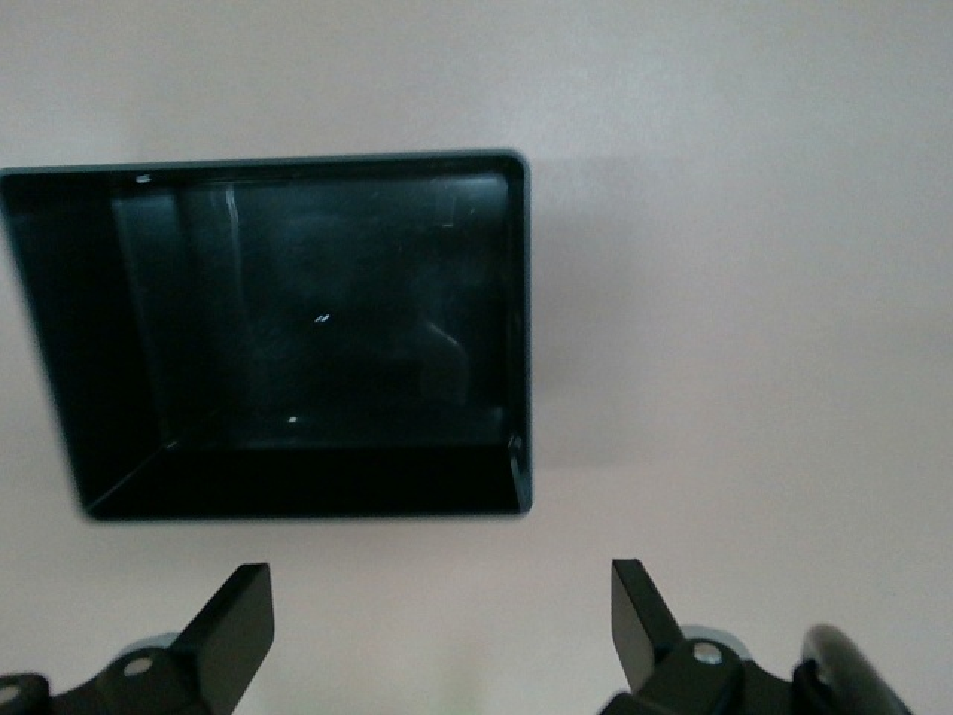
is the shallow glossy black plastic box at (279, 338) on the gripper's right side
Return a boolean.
false

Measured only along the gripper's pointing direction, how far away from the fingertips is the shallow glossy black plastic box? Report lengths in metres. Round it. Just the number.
0.31

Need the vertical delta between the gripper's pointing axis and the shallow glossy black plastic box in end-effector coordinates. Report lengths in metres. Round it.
up 0.04

